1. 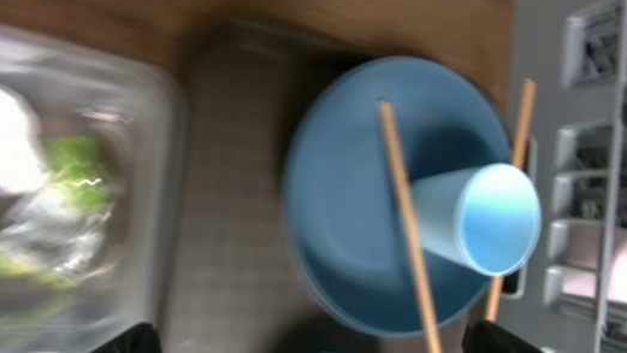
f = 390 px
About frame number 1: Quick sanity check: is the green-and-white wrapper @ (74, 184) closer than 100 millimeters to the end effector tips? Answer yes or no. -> No.
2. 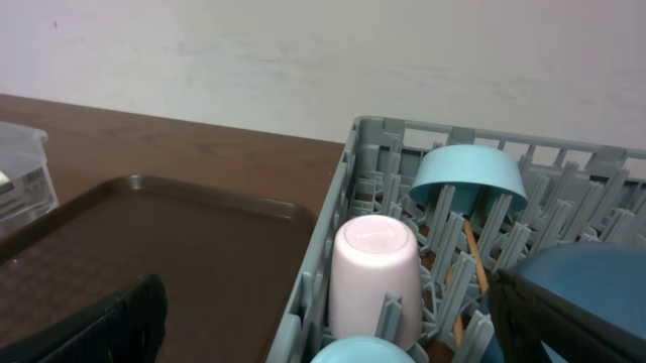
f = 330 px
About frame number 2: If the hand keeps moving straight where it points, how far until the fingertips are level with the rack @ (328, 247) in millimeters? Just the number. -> 127
